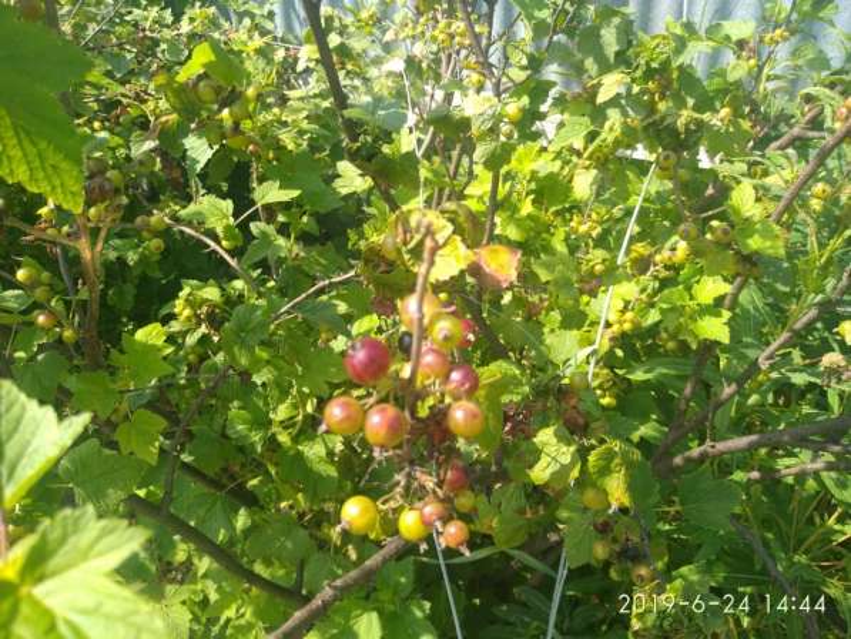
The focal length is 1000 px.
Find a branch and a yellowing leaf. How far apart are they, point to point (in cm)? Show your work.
Branch: pixel (751, 370), depth ≈ 58.6 cm
Yellowing leaf: pixel (496, 266), depth ≈ 37.8 cm
Difference in the image plane ≈ 17.1 cm
Depth difference = 58.6 - 37.8 = 20.8 cm
Total distance = sqrt(difference in the image plane^2 + depth difference^2) = sqrt(17.1^2 + 20.8^2) = 26.9 cm
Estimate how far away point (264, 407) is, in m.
0.61
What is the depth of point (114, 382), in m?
0.54
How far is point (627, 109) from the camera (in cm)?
56.6
